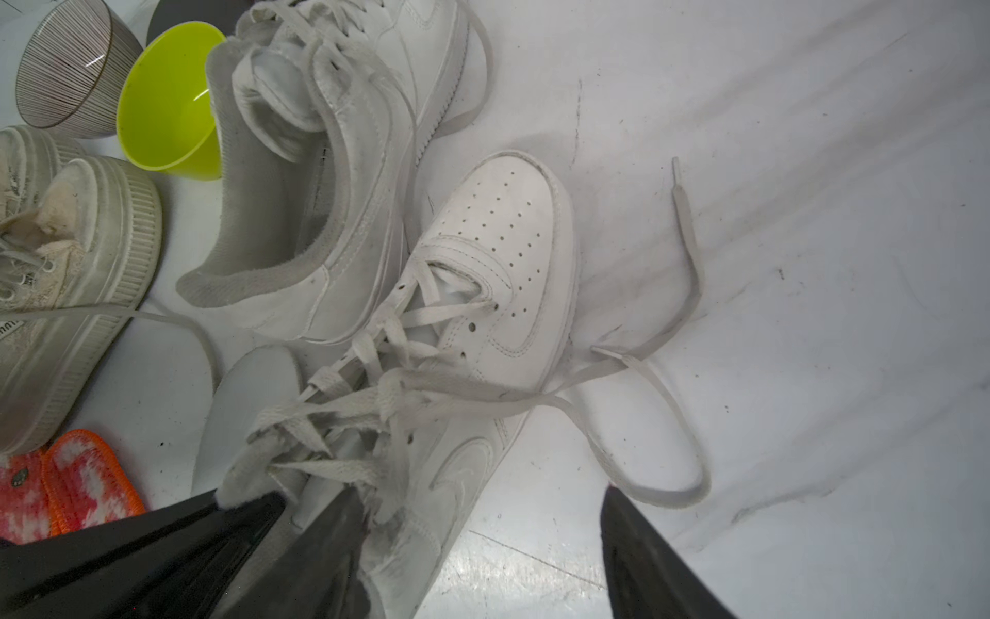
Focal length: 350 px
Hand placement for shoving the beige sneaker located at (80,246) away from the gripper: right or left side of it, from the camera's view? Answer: right
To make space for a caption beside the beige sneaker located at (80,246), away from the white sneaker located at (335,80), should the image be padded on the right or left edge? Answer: left
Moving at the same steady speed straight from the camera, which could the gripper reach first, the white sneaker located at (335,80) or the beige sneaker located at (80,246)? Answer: the white sneaker
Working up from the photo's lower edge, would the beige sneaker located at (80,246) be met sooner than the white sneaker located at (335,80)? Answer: yes
